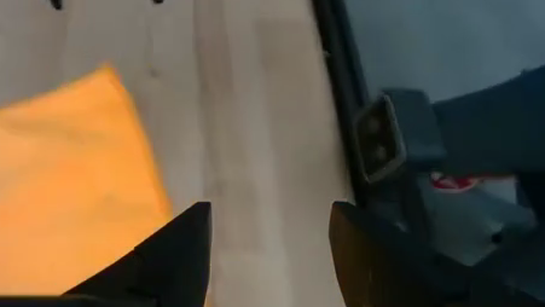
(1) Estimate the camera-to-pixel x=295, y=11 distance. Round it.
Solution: 0.33 m
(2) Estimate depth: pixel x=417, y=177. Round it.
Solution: 0.22 m
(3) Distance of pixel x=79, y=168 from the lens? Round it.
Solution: 0.23 m
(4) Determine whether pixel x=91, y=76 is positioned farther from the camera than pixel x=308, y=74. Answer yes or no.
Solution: no
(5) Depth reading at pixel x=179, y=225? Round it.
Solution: 0.09 m
